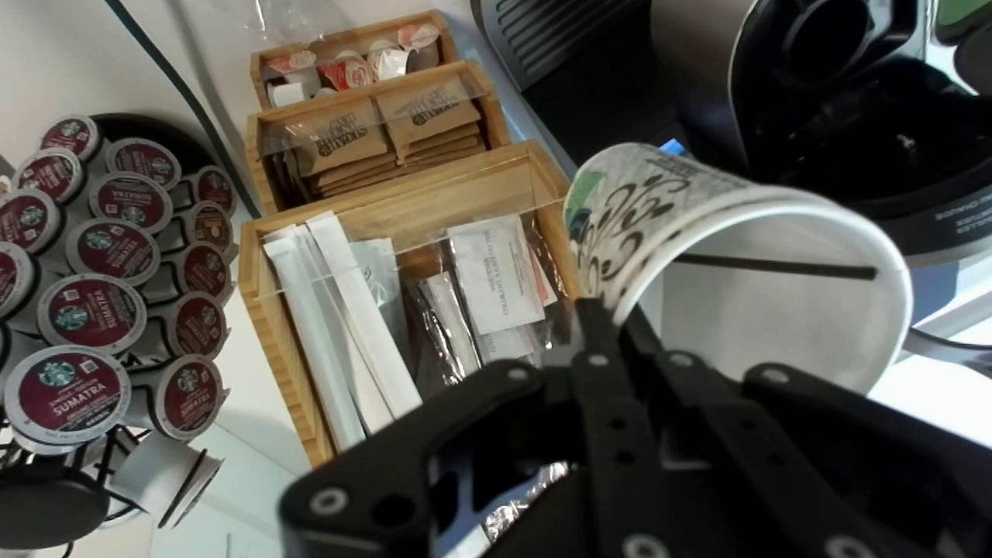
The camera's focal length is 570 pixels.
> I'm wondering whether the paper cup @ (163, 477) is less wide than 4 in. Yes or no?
Yes.
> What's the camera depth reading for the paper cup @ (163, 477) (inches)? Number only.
12.9
